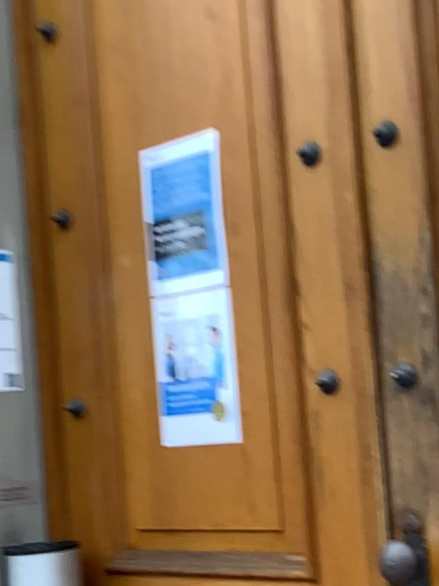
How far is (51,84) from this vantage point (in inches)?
99.4

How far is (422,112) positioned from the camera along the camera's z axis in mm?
1864

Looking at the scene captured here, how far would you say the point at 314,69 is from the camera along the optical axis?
2000 millimetres

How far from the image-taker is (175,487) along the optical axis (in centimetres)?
225

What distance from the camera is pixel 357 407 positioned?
75.6 inches

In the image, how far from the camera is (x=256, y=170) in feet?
6.93

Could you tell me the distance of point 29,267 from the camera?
2.52 meters

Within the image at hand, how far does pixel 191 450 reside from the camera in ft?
7.25

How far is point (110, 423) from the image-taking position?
7.84 feet
